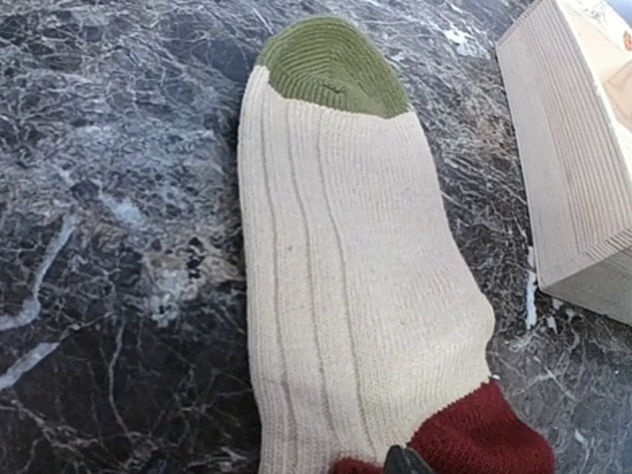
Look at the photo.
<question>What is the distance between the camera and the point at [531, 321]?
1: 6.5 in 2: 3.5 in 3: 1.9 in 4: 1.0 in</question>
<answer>1</answer>
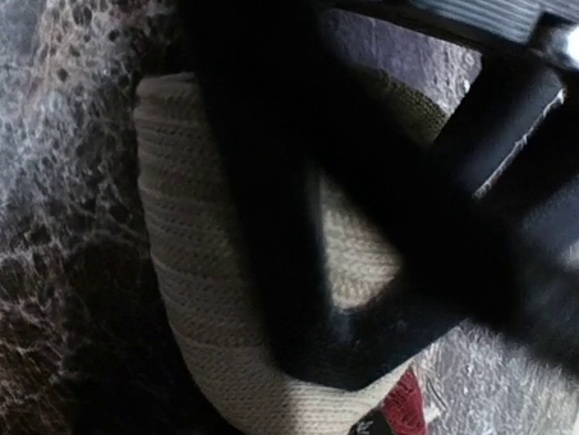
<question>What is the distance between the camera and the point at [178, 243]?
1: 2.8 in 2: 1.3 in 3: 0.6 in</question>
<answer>1</answer>
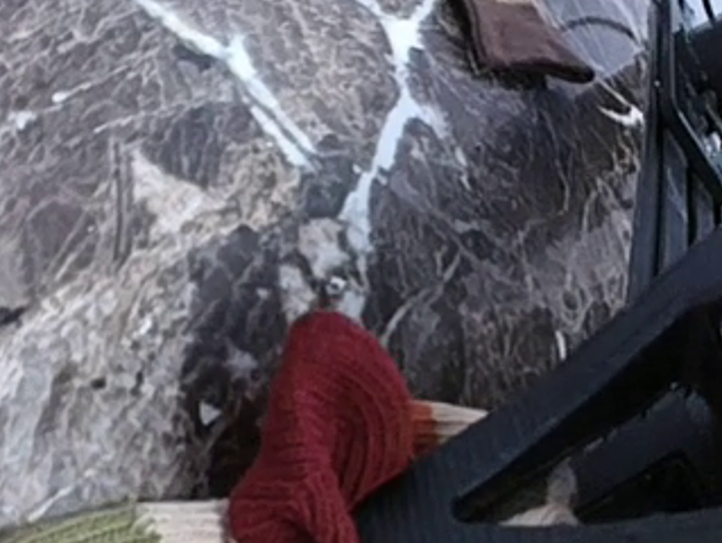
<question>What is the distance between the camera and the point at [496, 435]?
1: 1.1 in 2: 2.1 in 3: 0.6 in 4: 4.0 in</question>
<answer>4</answer>
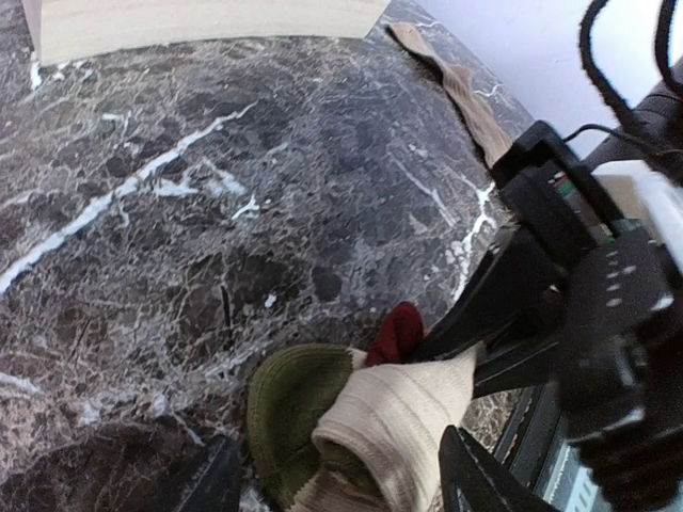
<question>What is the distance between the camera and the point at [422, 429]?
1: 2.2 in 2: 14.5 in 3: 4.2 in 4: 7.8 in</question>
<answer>3</answer>
